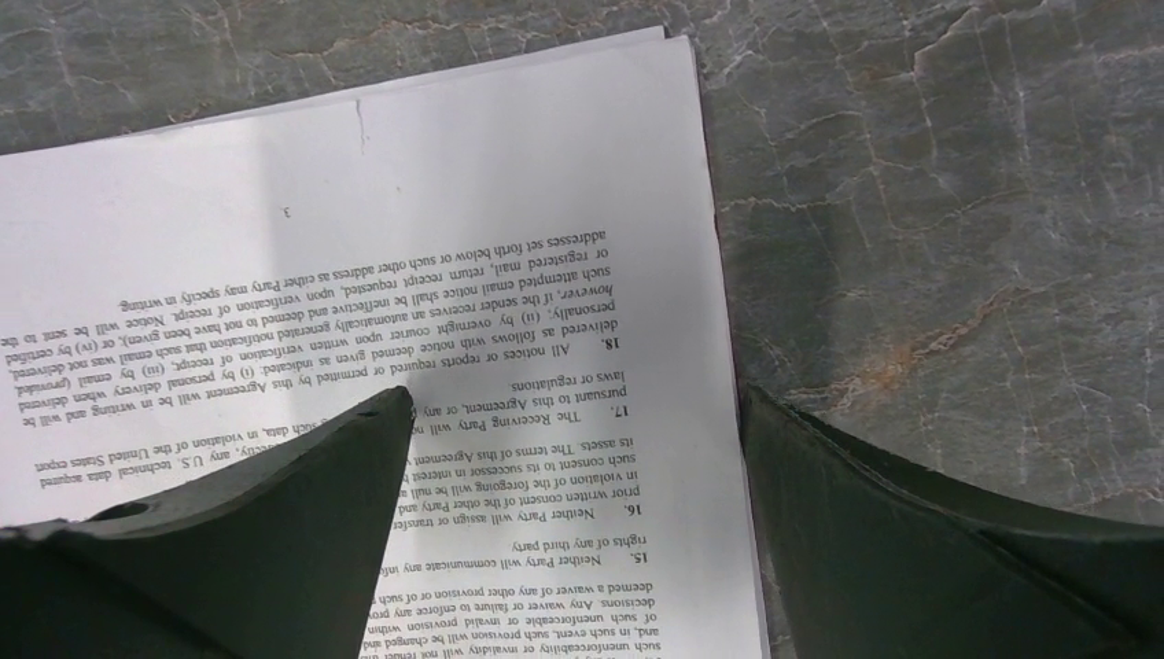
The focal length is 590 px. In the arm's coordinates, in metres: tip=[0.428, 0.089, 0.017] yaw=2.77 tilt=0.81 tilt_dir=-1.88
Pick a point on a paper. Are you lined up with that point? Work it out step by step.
Paper: pixel (442, 239)
Where the gripper would land, going straight down: (575, 396)
Gap right in the picture ≈ -0.035 m
Gap up in the picture ≈ 0.040 m
Picture right, in the arm's axes = (cos(yaw), sin(yaw)) = (cos(2.77), sin(2.77)) = (-0.932, 0.363)
Picture up, in the arm's axes = (-sin(yaw), cos(yaw)) = (-0.363, -0.932)
Move = gap right × picture right + gap up × picture up = -0.035 × (-0.932, 0.363) + 0.040 × (-0.363, -0.932) = (0.018, -0.050) m
New position = tip + move = (0.428, 0.089) + (0.018, -0.050) = (0.446, 0.039) m
Distance to move = √(0.018² + (-0.050)²) = 0.053 m
Lined up (within 0.02 m)? 0.053 ≥ 0.02, so no
